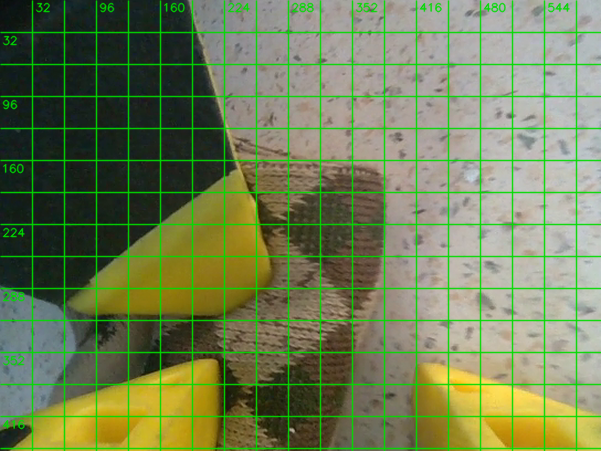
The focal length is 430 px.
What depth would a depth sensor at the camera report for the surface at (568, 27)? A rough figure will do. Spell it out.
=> Ten centimetres
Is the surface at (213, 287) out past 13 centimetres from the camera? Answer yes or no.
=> No
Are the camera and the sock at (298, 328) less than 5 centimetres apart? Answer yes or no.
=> No
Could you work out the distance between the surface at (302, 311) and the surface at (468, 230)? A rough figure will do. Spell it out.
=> Four centimetres
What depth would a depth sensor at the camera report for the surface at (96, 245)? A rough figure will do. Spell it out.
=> Six centimetres
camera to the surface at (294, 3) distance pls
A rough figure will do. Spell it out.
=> Thirteen centimetres
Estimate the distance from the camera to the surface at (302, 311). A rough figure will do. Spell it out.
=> Ten centimetres
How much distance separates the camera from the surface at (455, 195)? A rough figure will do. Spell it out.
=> Ten centimetres
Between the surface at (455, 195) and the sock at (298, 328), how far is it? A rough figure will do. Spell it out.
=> Five centimetres
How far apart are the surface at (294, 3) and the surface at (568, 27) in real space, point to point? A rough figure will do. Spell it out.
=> Eight centimetres
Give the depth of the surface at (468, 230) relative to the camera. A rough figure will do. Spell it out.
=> Ten centimetres
